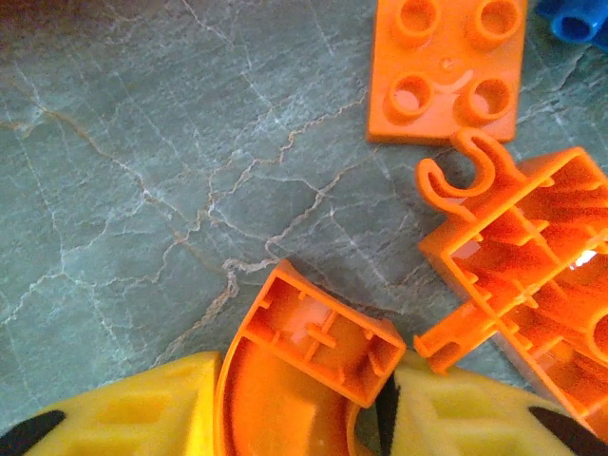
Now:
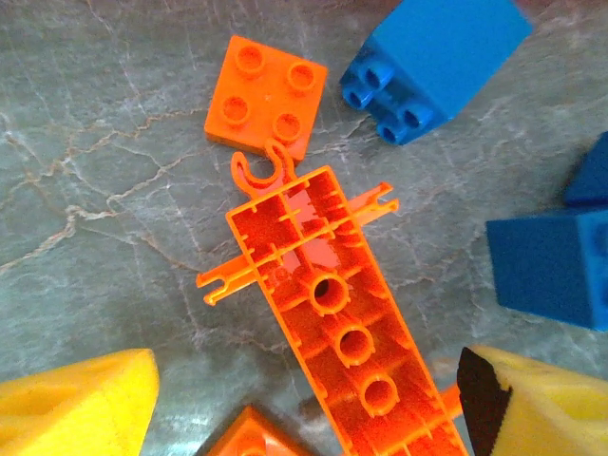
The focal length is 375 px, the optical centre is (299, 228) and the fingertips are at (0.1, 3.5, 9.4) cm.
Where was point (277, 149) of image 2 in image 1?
[481, 141]
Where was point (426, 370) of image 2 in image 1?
out of view
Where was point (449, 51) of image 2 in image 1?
out of view
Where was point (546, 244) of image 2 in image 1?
out of view
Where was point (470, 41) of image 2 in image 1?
out of view
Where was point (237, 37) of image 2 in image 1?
out of view
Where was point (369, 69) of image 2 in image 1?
out of view
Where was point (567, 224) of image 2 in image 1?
out of view
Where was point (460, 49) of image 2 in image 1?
out of view
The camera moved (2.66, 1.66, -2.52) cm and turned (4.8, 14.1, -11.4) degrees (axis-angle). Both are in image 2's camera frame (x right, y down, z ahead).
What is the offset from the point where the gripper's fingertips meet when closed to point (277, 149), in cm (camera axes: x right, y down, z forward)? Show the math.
In image 1: (481, 141)
Lens distortion: small
With the camera's turn undone = (481, 141) rotated by (-4.8, -14.1, 11.4) degrees = (385, 205)
Parallax in x = 385 - 277 = 108 px
Pixels from centre = 385 - 299 = 86 px
Depth = (focal length · move right - pixels from centre · move ahead) / parallax = (375 · 2.66 - 86 · (-2.52)) / 108 = (997.5 - (-216.72)) / 108 = 1214.22 / 108 = 11.2 cm
Right of the camera = (x - centre x) · depth / focal length = (277 - 299) · 11.2 / 375 = -0.7 cm
Down from the camera = (y - centre y) · depth / focal length = (149 - 228) · 11.2 / 375 = -2.4 cm
From the fingertips = (right, down, depth) - fingertips = (-0.7, -2.4, 11.2) - (0.1, 3.5, 9.4) = (-0.8, -5.9, 1.8) cm
Between the fingers? no
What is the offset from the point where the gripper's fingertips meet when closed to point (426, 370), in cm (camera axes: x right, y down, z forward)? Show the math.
In image 1: out of view, so can't triangulate
Estimated depth ≈ 10.6 cm
Right of the camera = (x - centre x) · depth / focal length = (426 - 299) · 10.6 / 375 = 3.6 cm
Down from the camera = (y - centre y) · depth / focal length = (370 - 228) · 10.6 / 375 = 4.0 cm
From the fingertips = (right, down, depth) - fingertips = (3.6, 4.0, 10.6) - (0.1, 3.5, 9.4) = (3.5, 0.5, 1.2) cm
Between the fingers? maybe
